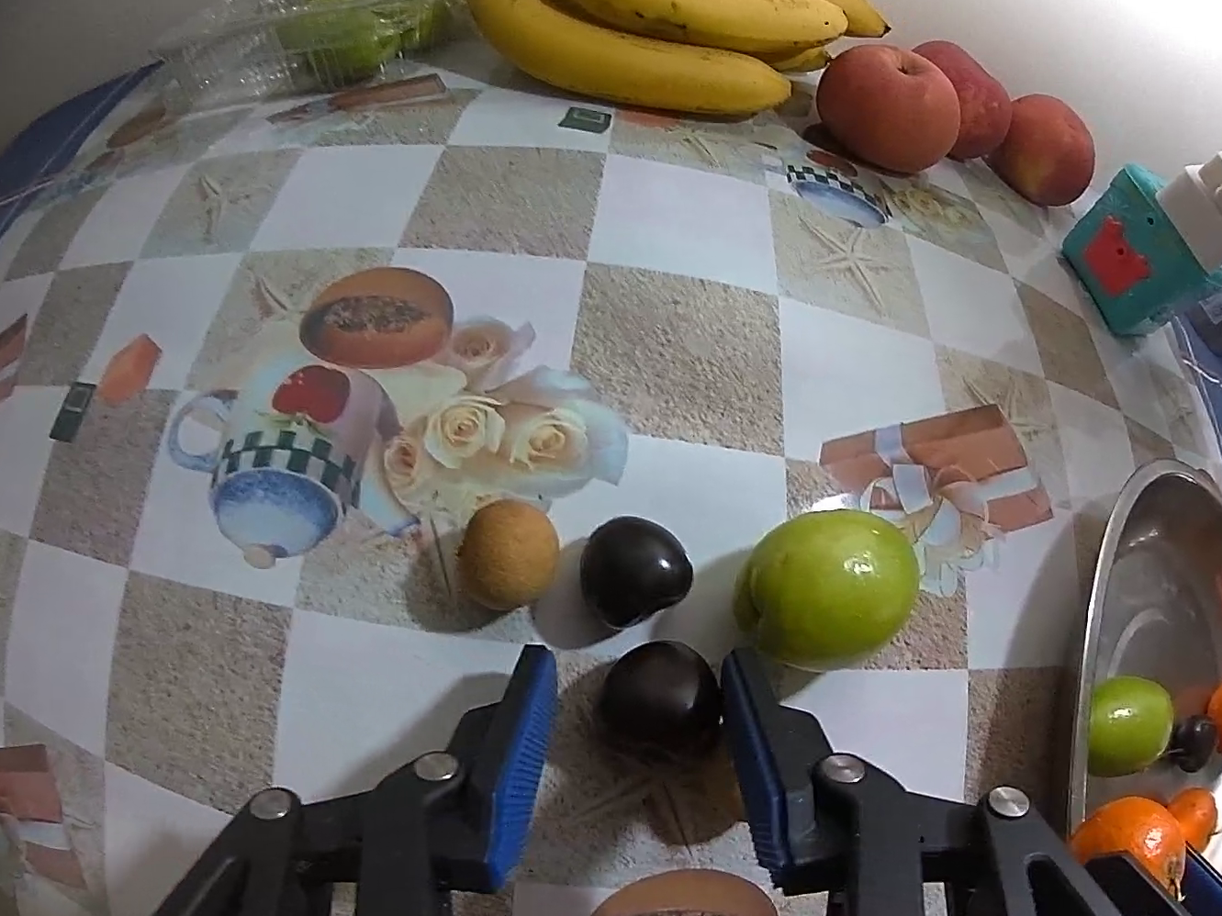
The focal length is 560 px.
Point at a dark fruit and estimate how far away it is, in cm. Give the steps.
Location: (634, 564)
Edge pixels: (582, 593), (679, 543)
Size in pixels = √((679 - 582)² + (593 - 543)²) = 109 px
Physical size ≈ 2.6 cm
Distance from the camera = focal length · physical size / size in pixels = 560 · 2.6 / 109 = 13.4 cm
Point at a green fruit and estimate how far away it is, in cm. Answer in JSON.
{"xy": [829, 585], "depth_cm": 11.7}
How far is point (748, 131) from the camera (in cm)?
21.9
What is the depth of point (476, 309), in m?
0.165
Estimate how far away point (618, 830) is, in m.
0.126
